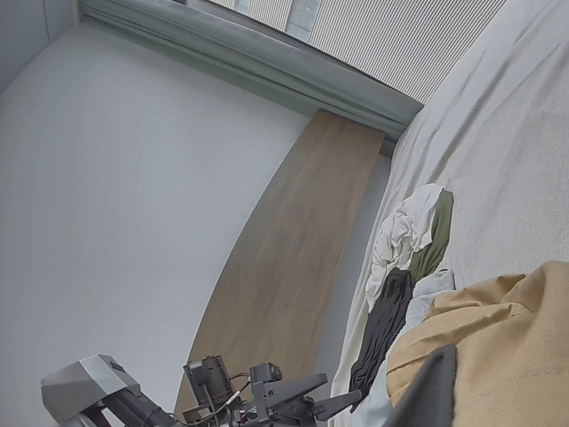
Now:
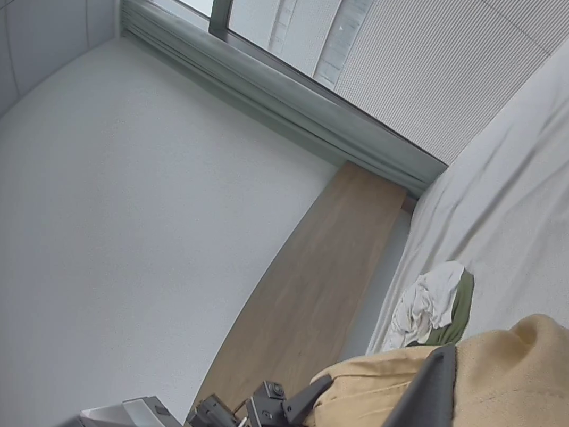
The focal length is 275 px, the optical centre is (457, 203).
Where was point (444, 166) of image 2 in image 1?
[421, 105]
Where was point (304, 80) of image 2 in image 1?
[270, 31]
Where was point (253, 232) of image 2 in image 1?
[230, 190]
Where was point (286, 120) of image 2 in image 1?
[254, 74]
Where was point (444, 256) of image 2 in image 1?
[423, 182]
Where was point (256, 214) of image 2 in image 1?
[231, 171]
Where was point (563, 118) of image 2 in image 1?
[538, 26]
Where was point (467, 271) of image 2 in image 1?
[445, 190]
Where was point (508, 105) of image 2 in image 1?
[483, 33]
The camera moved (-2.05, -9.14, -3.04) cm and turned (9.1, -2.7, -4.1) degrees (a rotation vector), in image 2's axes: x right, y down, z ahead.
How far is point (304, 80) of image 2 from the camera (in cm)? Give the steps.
Match in image 1: (270, 31)
Lens distortion: too large to triangulate
Estimated depth: about 129.9 cm
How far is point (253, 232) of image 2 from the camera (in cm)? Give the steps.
Match in image 1: (230, 190)
Lens distortion: too large to triangulate
Estimated depth: about 101.4 cm
